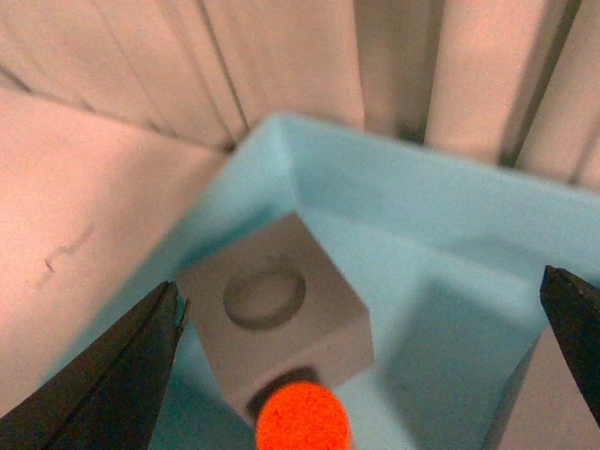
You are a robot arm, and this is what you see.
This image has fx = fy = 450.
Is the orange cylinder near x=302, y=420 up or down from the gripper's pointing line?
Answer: down
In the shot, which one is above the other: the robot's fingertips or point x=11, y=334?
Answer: the robot's fingertips
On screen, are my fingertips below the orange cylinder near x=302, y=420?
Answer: no
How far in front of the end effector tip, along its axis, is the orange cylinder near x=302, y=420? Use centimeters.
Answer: 5.6
